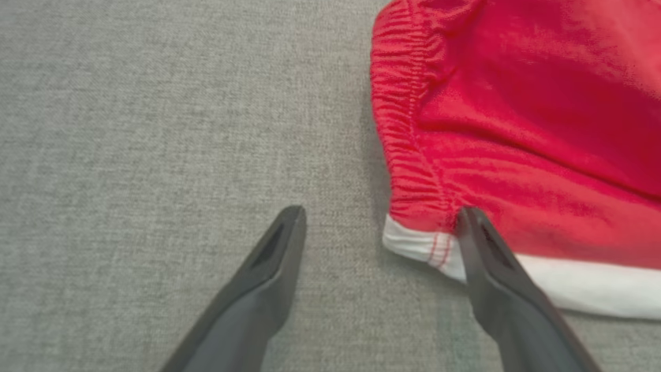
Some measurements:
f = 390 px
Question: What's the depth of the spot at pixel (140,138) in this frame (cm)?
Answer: 13.2 cm

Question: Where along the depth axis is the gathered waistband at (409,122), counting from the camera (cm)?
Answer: 12.6 cm

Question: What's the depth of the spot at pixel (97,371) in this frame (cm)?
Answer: 9.5 cm

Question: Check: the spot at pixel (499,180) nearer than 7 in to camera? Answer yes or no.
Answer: yes

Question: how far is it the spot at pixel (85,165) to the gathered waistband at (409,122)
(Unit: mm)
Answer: 102 mm

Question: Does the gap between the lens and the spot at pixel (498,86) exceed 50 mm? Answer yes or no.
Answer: yes

